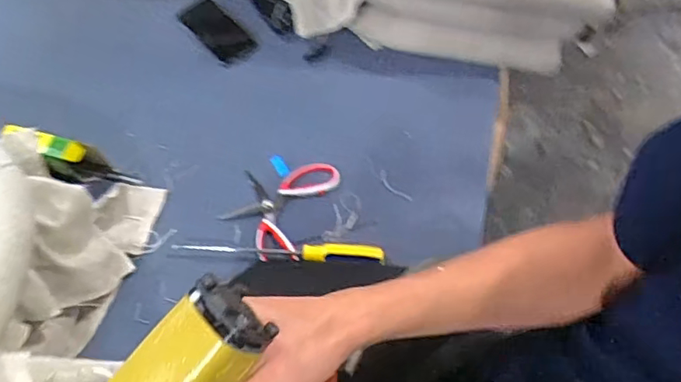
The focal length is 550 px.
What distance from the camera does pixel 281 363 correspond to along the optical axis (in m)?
0.311

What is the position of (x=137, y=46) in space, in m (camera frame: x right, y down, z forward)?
(-0.369, -0.263, 0.994)

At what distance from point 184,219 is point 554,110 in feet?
4.387

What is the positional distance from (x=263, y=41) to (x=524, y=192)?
1048 millimetres

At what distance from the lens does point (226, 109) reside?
0.896 meters

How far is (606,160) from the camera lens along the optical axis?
169.1cm

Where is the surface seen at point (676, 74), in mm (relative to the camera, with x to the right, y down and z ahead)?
(1077, -372, 1747)

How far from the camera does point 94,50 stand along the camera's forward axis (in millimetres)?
1000

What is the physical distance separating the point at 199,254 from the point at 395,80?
0.433m

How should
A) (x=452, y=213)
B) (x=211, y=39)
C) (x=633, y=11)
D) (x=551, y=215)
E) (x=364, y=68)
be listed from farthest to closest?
1. (x=633, y=11)
2. (x=551, y=215)
3. (x=211, y=39)
4. (x=364, y=68)
5. (x=452, y=213)

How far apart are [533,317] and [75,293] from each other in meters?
0.559

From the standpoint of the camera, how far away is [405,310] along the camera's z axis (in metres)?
0.364

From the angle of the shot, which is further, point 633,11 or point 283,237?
point 633,11

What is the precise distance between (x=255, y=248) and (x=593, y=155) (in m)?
1.301

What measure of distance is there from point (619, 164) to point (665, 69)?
0.374 metres

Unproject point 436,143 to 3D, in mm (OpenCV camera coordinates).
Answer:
(159, -79, 901)

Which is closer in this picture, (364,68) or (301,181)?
(301,181)

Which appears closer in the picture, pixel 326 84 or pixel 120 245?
pixel 120 245

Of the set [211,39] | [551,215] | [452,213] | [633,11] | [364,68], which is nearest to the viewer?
[452,213]

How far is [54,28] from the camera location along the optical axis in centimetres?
103.9

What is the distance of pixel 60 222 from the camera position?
2.228 ft

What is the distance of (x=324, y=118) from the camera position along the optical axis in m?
0.890

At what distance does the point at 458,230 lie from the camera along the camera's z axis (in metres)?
0.844
